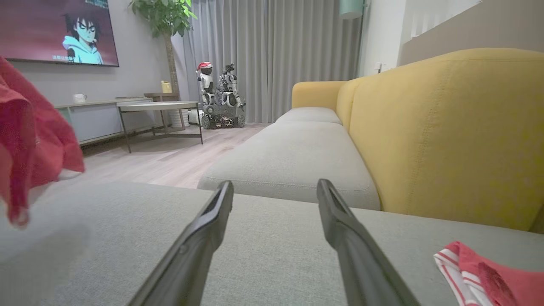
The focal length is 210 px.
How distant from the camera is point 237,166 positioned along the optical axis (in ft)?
2.23

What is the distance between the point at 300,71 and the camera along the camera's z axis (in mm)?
3431

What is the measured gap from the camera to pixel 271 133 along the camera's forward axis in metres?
1.10

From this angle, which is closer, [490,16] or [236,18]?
[490,16]

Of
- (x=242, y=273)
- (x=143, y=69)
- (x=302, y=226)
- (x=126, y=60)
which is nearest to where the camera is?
(x=242, y=273)

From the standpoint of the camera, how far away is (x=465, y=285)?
0.22 meters

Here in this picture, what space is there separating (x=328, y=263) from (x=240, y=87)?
387.7 centimetres

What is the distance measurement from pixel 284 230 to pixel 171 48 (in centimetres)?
375.8

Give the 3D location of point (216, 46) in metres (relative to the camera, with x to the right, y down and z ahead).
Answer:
(-0.954, -2.143, 3.581)

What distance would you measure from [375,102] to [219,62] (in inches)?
139.36

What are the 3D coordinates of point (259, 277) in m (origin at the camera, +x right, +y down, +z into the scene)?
(-0.015, 0.124, 0.241)

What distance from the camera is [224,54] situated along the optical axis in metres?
3.60

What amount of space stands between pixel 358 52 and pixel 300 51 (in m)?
0.89

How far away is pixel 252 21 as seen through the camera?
3.34 metres

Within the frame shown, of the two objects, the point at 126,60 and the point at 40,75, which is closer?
the point at 40,75

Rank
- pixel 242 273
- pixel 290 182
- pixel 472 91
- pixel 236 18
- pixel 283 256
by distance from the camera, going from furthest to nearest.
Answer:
pixel 236 18
pixel 290 182
pixel 472 91
pixel 283 256
pixel 242 273

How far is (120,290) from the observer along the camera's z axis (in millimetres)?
229

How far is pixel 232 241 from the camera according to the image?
0.983 ft

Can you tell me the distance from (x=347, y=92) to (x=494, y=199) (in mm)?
1432

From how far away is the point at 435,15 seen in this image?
51.83 inches

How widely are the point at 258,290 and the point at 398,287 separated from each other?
0.664ft

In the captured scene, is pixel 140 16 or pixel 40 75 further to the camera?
pixel 140 16

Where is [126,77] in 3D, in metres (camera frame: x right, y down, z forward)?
(-1.847, -1.176, 2.593)
